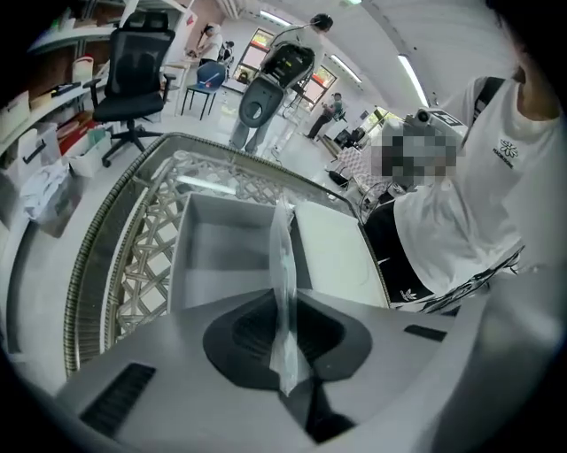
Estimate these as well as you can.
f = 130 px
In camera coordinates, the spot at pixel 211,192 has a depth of 0.7ft.
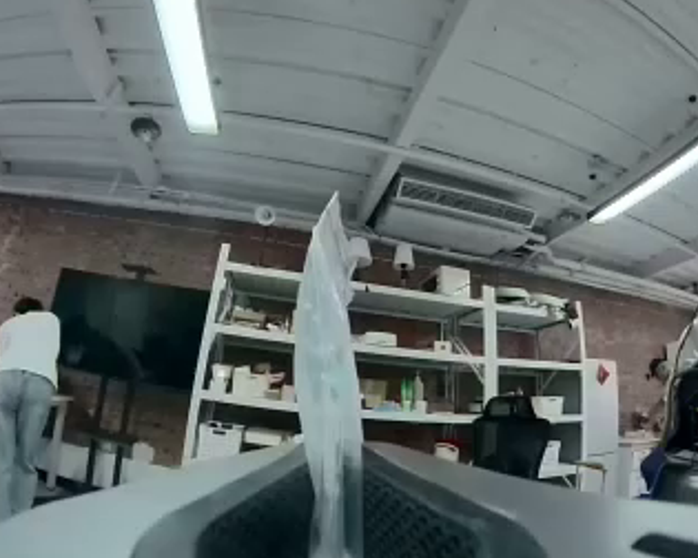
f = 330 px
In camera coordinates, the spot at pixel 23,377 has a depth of 4.2ft.
